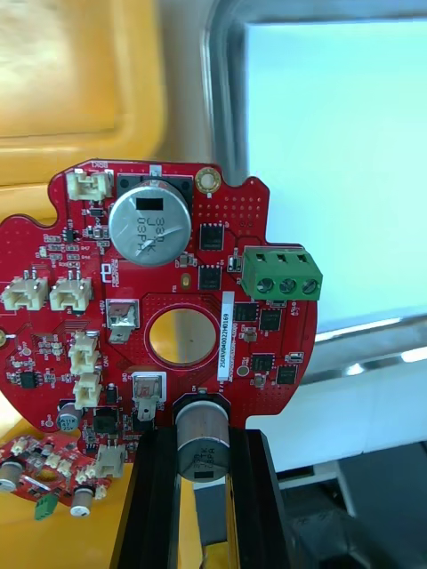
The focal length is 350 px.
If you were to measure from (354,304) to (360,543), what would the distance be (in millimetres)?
462

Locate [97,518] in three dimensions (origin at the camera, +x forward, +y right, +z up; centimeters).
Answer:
(30.3, -9.4, -21.3)

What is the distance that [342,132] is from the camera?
0.23 m

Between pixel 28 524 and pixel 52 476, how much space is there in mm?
62

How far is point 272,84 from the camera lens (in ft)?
0.68

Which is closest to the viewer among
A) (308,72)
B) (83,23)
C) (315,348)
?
(83,23)

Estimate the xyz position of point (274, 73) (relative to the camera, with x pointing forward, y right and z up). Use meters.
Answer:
(0.205, 0.041, 0.120)

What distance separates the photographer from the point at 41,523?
0.990 ft

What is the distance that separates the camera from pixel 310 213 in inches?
9.52

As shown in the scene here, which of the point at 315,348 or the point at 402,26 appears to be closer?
the point at 402,26

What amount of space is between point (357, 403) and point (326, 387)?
4.4 centimetres

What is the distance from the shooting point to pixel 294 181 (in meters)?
0.23

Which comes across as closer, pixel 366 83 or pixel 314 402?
pixel 366 83

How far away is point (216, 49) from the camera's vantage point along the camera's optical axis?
17.1 centimetres

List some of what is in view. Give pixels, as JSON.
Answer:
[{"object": "circuit board", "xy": [168, 301]}]

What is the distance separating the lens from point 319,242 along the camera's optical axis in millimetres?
252

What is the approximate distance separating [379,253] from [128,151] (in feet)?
0.64

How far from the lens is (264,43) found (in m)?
0.20
